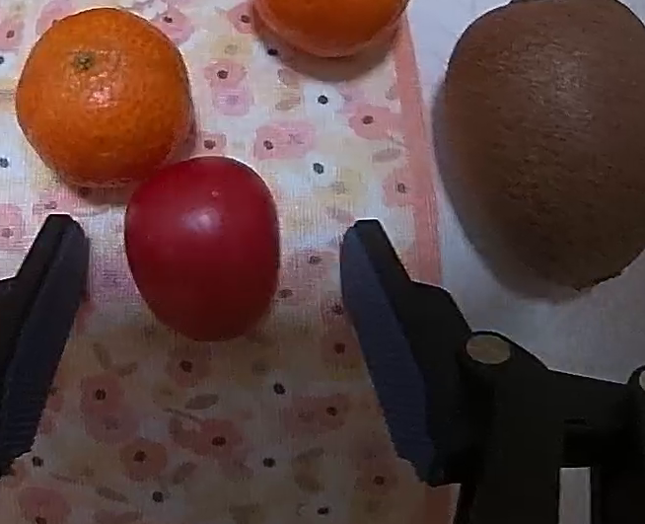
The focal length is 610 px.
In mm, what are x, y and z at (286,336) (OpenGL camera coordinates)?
(-7, -16, -129)

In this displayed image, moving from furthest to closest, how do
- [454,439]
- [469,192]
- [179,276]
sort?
[469,192], [179,276], [454,439]

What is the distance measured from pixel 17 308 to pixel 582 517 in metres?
0.136

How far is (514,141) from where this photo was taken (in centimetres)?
11.0

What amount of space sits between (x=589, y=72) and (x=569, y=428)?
0.066 metres

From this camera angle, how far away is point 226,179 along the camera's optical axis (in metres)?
0.108

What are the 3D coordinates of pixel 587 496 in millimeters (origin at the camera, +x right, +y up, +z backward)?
(67, -63, -136)

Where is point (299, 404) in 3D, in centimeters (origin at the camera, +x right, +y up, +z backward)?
(-0.4, -3.1, -12.7)

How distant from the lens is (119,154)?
4.17 inches

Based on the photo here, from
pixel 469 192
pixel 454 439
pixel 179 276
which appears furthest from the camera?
pixel 469 192

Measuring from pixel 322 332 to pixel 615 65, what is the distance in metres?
0.080

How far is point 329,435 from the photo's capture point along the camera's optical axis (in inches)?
5.03

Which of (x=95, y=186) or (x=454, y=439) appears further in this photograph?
(x=95, y=186)

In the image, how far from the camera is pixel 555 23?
10.8 centimetres

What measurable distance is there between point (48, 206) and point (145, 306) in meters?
0.030

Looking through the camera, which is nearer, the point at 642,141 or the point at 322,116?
the point at 642,141

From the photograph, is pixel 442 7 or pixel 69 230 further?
pixel 442 7

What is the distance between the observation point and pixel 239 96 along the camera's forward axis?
5.23 inches

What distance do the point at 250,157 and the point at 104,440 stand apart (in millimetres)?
70

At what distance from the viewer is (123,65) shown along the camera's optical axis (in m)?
0.101

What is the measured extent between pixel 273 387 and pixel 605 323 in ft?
0.267

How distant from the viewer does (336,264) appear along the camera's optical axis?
132mm

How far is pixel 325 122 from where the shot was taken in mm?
136
